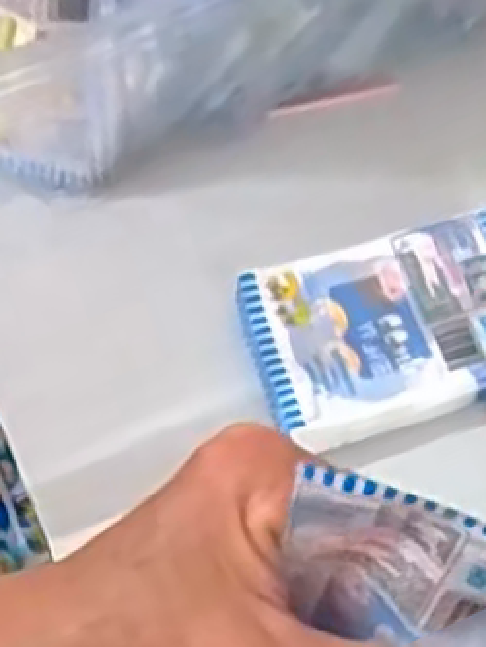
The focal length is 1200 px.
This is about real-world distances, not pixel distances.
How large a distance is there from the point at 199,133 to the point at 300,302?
8.6cm

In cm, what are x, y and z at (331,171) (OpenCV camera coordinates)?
(3.6, -6.2, 49.5)

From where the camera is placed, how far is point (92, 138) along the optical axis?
0.469 metres

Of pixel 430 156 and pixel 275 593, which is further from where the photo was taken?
pixel 430 156

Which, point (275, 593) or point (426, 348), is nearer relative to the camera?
point (275, 593)

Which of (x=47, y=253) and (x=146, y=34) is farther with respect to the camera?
(x=47, y=253)

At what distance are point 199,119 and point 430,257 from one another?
4.20 inches

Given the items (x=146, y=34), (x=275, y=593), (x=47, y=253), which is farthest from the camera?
(x=47, y=253)

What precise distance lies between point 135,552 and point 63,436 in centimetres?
19.4

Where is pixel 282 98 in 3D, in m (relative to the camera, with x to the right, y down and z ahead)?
(0.017, -0.092, 0.498)

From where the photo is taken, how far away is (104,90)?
0.449 m

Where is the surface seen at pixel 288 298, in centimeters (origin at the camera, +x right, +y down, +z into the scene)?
(1.7, -0.9, 45.3)

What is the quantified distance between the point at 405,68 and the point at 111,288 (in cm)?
15.7

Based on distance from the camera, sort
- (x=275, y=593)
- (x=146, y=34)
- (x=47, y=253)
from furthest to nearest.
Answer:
(x=47, y=253)
(x=146, y=34)
(x=275, y=593)

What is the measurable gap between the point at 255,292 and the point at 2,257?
0.338 feet

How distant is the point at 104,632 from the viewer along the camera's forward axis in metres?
0.276

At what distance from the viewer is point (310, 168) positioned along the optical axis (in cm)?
49.4

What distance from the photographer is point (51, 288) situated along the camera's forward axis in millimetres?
481

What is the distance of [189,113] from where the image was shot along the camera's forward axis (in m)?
0.478

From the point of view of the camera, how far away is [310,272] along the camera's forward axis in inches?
18.05

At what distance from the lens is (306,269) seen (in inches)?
18.04

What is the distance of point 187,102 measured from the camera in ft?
1.545

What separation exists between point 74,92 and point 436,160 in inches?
6.02
